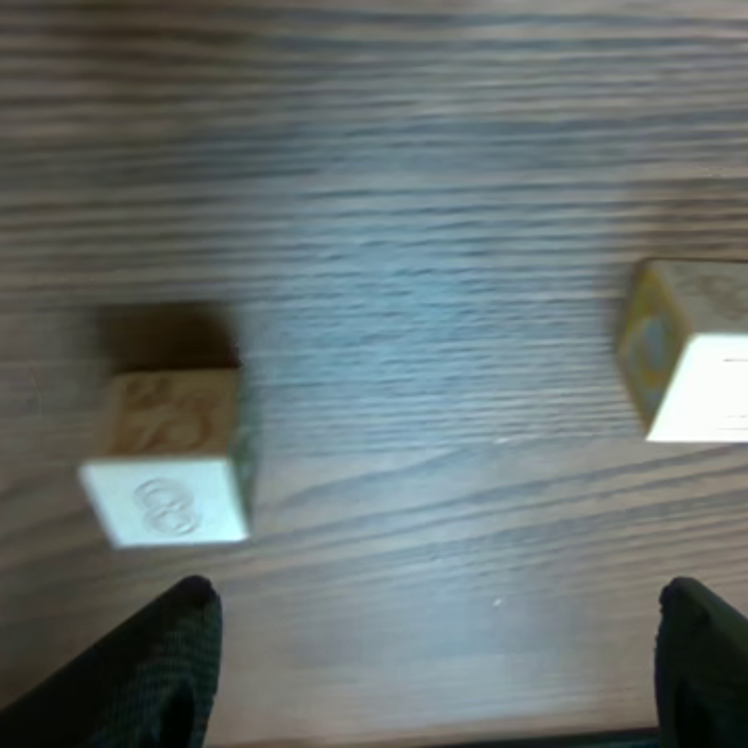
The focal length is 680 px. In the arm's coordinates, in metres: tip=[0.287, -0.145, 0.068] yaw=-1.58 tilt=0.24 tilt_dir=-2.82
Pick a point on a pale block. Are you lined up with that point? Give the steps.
Pale block: pixel (169, 470)
Spot straight below the gripper: (399, 308)
Error right in the image ≈ -0.051 m
Error up in the image ≈ -0.020 m
Image right, in the arm's axes = (cos(yaw), sin(yaw)) = (cos(-1.58), sin(-1.58)) = (-0.009, -1.000)
Image up, in the arm's axes = (-sin(yaw), cos(yaw)) = (1.000, -0.009)
Move = error right × image right + error up × image up = -0.051 × (-0.009, -1.000) + (-0.020) × (1.000, -0.009) = (-0.020, 0.051) m
Target = tip + move = (0.287, -0.145) + (-0.020, 0.051) = (0.267, -0.094) m
Length of the move = √((-0.020)² + 0.051²) = 0.055 m
Lined up (within 0.02 m)? 0.055 ≥ 0.02, so no
